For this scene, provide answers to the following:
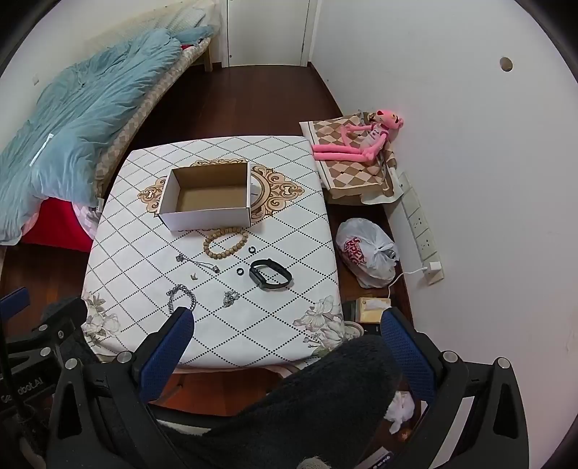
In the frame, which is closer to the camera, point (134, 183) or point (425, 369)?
point (425, 369)

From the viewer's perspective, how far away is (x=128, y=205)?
0.454 meters

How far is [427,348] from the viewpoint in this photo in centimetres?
6.9

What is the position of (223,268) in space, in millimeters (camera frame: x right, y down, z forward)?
(-122, 44, 412)

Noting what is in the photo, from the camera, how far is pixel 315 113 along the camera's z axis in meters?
1.429

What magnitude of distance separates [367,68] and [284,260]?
45.02 inches

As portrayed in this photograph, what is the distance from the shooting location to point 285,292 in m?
0.402

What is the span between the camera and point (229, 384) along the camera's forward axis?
0.676 meters

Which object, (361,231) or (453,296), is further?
(361,231)

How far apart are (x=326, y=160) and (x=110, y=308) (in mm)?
908

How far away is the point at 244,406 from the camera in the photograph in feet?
2.111

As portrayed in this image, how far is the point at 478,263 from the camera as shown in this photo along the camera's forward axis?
0.443 m

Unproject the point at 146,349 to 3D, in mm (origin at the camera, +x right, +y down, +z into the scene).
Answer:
(-56, 42, 69)

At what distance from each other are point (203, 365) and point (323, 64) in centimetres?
220.9

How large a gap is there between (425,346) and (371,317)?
755 millimetres

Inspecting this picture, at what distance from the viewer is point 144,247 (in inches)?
16.26

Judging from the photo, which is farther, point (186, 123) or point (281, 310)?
point (186, 123)
